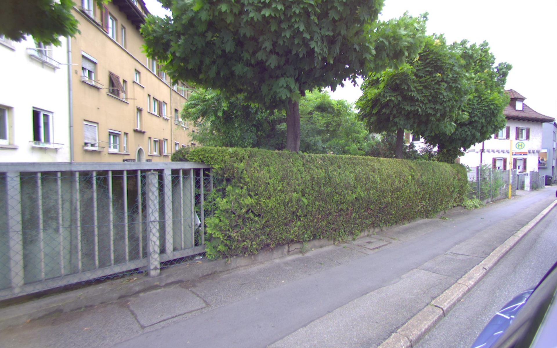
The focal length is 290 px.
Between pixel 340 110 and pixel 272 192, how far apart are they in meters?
9.41

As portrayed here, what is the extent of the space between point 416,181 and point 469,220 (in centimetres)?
248

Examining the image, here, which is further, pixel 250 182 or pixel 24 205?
pixel 250 182

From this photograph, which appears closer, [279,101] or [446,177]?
[279,101]

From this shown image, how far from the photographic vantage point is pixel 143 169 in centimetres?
323

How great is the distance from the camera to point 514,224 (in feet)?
26.0

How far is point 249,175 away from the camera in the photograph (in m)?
3.81

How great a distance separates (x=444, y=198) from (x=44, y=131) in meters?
14.2

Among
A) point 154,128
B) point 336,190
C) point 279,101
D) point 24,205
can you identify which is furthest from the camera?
point 154,128

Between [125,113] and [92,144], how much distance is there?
3.56 meters

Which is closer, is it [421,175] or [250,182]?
[250,182]

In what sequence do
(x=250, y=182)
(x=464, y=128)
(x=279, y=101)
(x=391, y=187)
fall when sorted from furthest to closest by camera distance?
(x=464, y=128) > (x=391, y=187) > (x=279, y=101) > (x=250, y=182)

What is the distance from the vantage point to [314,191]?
15.4ft

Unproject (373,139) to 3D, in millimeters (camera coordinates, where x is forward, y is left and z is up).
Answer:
(12742, -4381, 1315)

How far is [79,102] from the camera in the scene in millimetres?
12511

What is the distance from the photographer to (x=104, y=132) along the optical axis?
14501 millimetres

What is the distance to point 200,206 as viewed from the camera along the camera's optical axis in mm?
3728

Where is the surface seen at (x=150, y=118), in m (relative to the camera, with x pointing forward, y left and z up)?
(20.82, 8.95, 3.64)

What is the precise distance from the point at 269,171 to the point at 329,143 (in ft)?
28.1

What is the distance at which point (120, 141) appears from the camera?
53.7 ft

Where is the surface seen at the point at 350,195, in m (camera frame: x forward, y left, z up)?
(5.33, -1.40, -0.44)

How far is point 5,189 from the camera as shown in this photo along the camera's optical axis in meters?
2.44

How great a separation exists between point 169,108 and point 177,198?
23.8 metres
